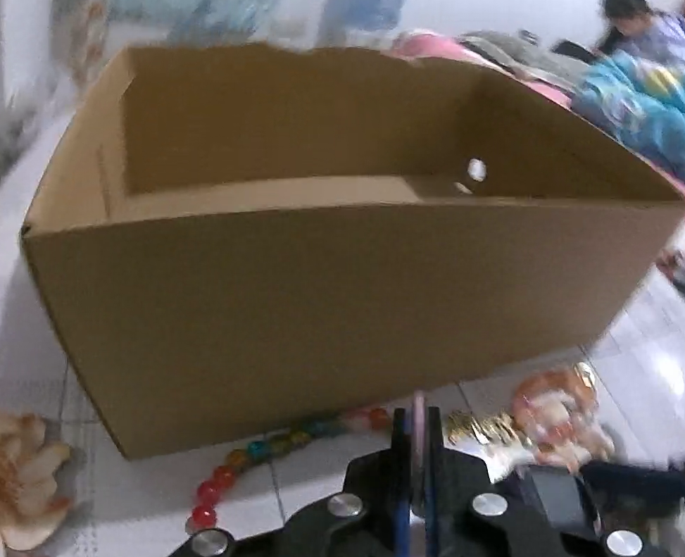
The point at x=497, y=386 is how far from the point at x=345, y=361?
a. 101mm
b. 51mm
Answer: a.
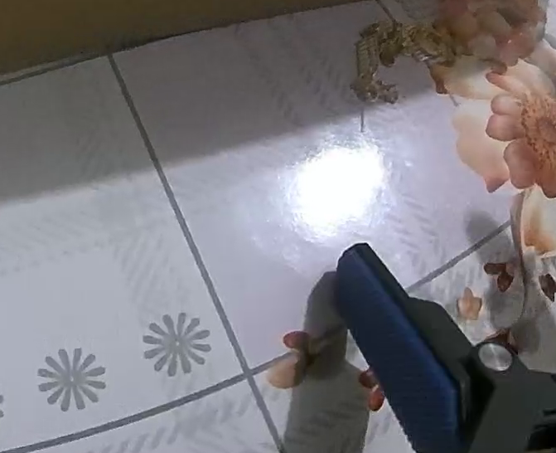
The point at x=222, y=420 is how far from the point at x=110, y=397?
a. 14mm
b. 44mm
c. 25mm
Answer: c.
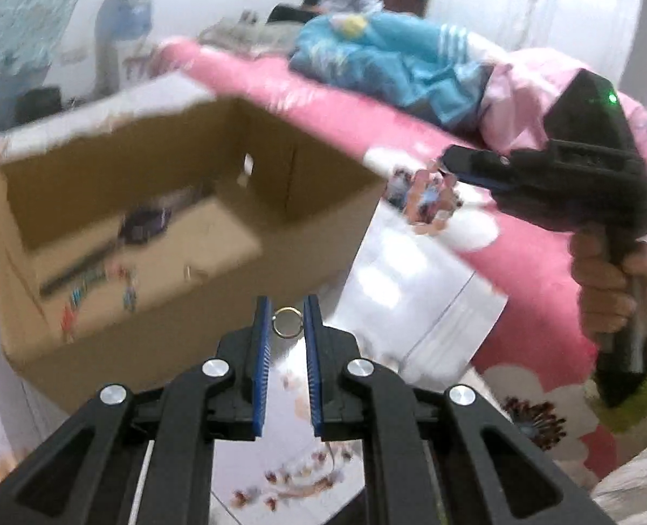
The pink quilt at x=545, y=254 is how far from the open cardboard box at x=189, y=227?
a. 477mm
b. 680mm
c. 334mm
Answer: a.
